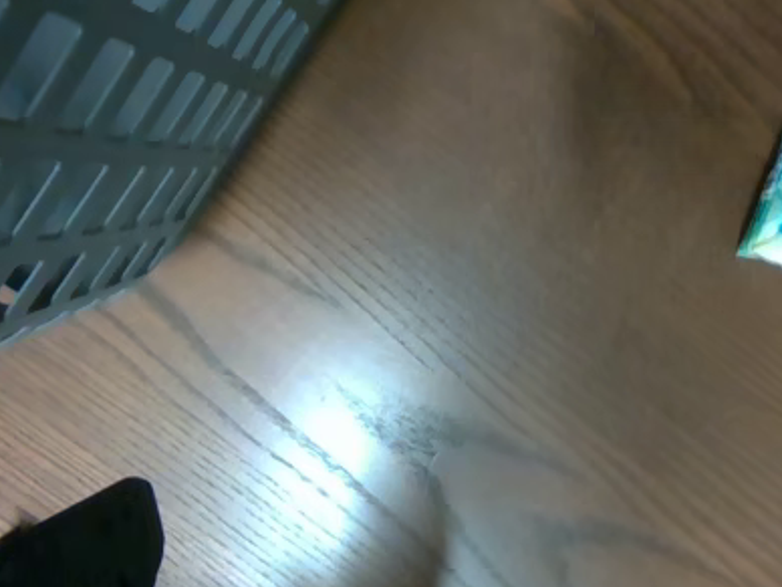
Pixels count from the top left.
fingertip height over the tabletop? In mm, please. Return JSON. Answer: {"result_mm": 235}
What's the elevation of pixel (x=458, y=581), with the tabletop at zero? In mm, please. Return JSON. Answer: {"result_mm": 0}
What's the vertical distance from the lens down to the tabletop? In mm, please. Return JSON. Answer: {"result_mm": 326}
